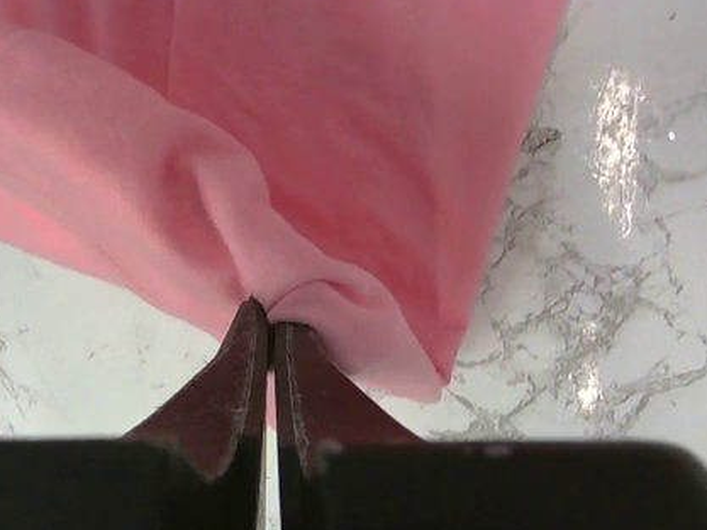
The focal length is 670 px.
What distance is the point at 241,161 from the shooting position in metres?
0.153

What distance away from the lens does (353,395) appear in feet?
0.311

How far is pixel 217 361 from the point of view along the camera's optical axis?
107mm

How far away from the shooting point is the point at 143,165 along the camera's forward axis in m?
0.141

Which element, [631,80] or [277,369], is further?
[631,80]

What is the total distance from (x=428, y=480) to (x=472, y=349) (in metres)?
0.219

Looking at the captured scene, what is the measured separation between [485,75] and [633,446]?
188mm

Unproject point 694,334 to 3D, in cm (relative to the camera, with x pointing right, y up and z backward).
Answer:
(11.0, -2.2, -22.8)

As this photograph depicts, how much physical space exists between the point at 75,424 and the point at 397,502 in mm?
321

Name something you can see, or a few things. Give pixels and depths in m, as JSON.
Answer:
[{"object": "cloth", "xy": [302, 22], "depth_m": 0.213}]

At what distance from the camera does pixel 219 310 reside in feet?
0.495

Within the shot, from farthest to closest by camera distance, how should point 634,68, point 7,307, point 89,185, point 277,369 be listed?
1. point 7,307
2. point 634,68
3. point 89,185
4. point 277,369

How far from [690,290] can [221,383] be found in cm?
17.8

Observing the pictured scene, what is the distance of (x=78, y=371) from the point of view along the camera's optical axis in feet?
0.992

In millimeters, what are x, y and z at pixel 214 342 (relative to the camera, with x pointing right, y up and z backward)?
(-59, -33, -277)

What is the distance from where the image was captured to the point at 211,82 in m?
0.226

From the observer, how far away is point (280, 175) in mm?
232
